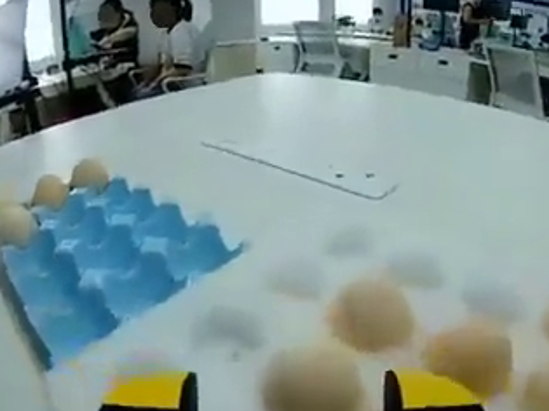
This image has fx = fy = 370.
Query: How much depth separates the loose eggs at column 469, row 356 from point column 13, row 173? No need to be exact.
Result: Approximately 356 millimetres.
Query: Please tell me the depth of point column 469, row 289 as seen from the camera. No need to be exact.
Result: Approximately 186 millimetres.
Query: Is point column 521, row 385 less than 300 millimetres away from where the picture was taken? True or false?
Result: True.
Query: In this picture, how far from the camera is point column 485, row 195? No need to be exact.
Result: Approximately 347 millimetres.
Query: From where this photo was taken, how far away is point column 405, row 54? No need to be exact.
Result: Approximately 2367 millimetres.
